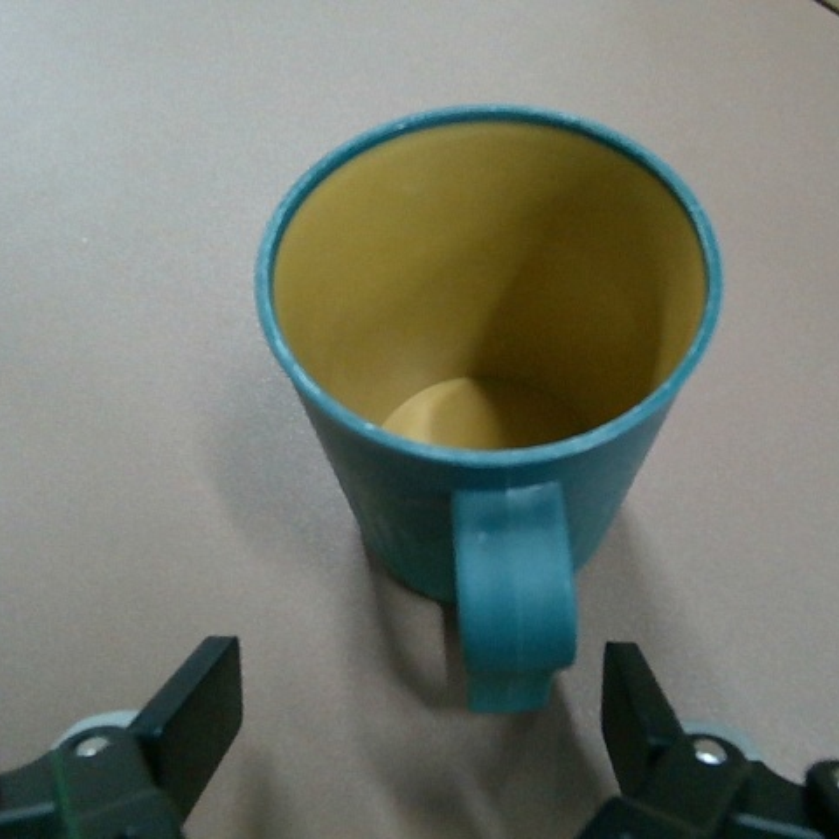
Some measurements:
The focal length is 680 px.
If someone wrongly assumed the handle and the cup were equally far from the camera, would they underestimate or overestimate how big the handle is compared with the cup? Overestimate.
Which direction should the handle be pushed, toward the camera or away from the camera, so it ends up the same distance from the lens as the cup? Away from the camera.
